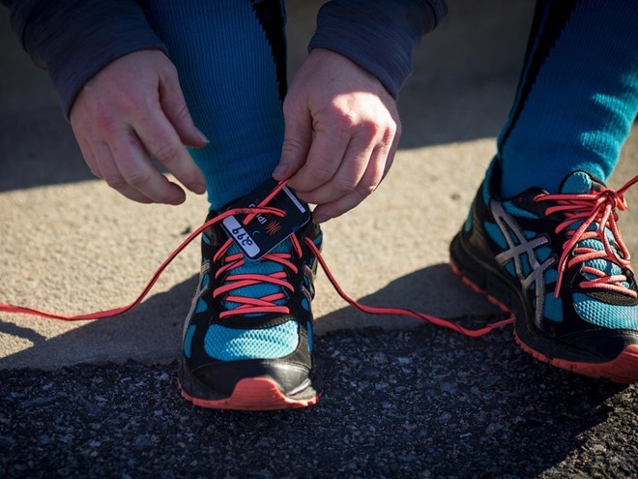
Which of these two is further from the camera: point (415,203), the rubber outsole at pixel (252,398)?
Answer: Point (415,203)
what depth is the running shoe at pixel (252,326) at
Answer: Approx. 78.2 cm
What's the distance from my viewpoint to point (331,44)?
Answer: Approx. 74.1 cm
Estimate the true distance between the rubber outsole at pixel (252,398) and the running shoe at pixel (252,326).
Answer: Approx. 7.2 cm
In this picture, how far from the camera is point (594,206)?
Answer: Approx. 84.5 cm
